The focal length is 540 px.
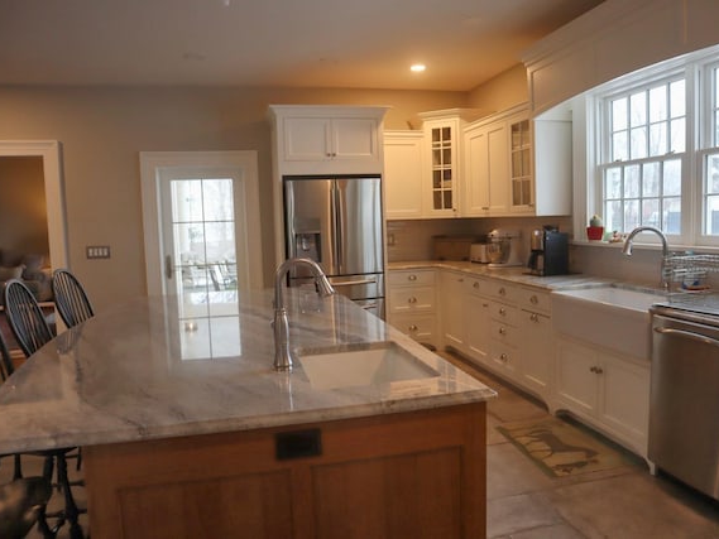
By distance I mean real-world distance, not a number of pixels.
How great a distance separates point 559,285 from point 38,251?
8162 mm

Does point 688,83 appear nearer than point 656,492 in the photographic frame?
No

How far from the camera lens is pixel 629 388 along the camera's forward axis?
2.78 meters

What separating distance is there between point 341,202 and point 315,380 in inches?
118

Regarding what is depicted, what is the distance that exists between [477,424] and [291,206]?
351 centimetres

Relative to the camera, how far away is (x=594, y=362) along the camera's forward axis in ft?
9.98

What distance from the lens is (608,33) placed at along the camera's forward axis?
3171 mm

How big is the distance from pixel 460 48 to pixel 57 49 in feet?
9.83

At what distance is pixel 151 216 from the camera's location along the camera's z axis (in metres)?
5.16

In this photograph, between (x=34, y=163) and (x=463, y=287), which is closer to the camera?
(x=463, y=287)

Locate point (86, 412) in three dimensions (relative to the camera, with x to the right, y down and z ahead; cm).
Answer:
(-65, 34, 132)

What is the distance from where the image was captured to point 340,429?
1.30 m

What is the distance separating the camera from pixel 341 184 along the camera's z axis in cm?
472

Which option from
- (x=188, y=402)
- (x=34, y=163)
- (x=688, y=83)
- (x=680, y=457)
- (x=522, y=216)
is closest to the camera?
(x=188, y=402)

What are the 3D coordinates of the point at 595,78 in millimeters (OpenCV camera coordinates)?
(1453, -1173, 3317)

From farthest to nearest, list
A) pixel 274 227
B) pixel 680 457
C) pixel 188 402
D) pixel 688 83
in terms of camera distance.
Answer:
pixel 274 227
pixel 688 83
pixel 680 457
pixel 188 402

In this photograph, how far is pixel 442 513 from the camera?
4.49ft

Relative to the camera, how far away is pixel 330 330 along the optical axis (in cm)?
220

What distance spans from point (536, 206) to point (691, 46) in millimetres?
1625

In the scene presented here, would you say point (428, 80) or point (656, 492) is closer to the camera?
point (656, 492)

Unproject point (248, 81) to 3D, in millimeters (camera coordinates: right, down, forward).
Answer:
(-1029, -1744, 5064)

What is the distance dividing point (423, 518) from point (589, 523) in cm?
134

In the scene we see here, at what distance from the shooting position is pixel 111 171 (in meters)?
5.11
